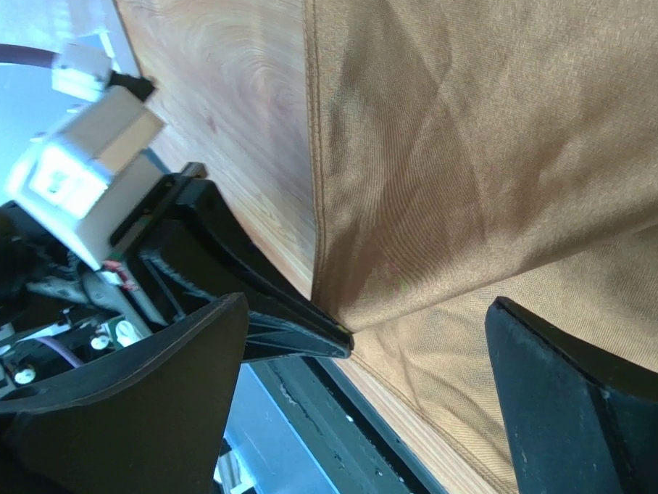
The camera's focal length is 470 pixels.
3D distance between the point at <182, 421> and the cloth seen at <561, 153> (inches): 5.1
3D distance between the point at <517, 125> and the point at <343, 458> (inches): 12.9
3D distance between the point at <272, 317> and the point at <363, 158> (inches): 3.7
